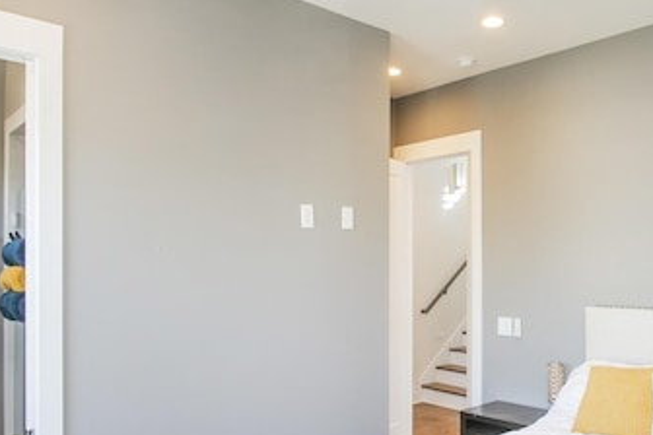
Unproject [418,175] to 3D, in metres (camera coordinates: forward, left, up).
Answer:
(6.50, -1.07, 0.46)

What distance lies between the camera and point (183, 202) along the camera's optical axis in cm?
261

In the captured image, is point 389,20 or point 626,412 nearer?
point 626,412

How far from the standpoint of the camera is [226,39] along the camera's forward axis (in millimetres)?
2778

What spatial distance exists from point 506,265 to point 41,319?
260cm

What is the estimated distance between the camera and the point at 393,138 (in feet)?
15.0

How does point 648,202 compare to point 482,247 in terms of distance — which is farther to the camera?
point 482,247

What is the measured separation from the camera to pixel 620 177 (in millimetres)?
3114

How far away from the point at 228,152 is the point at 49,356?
1103 millimetres

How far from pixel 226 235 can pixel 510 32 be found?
6.34 feet

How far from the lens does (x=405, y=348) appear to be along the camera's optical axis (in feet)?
13.5

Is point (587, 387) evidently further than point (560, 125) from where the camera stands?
No

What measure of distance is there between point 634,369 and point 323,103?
79.4 inches

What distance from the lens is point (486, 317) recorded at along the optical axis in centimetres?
373

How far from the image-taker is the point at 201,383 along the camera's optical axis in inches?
102

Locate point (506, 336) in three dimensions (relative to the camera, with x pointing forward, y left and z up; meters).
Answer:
(3.61, -1.18, -0.79)

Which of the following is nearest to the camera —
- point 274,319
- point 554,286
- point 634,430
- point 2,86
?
point 634,430

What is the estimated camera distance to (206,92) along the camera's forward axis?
2705mm

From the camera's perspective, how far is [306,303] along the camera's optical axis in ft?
9.65

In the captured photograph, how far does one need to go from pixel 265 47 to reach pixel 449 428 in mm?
3507

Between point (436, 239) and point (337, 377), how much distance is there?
143 inches

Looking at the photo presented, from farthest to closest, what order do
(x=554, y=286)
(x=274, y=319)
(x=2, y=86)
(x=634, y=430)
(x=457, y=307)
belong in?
(x=457, y=307) > (x=2, y=86) > (x=554, y=286) > (x=274, y=319) > (x=634, y=430)

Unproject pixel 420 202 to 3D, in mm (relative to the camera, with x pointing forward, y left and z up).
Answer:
(6345, -1068, 151)
